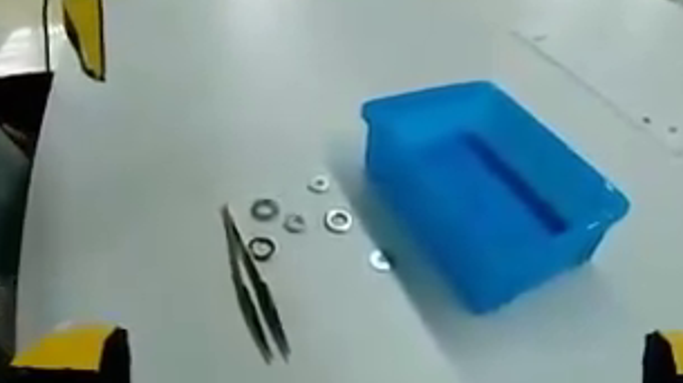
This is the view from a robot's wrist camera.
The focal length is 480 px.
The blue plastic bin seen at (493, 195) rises 0.055 m from the table.
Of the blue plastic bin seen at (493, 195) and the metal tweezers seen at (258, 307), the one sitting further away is the blue plastic bin.
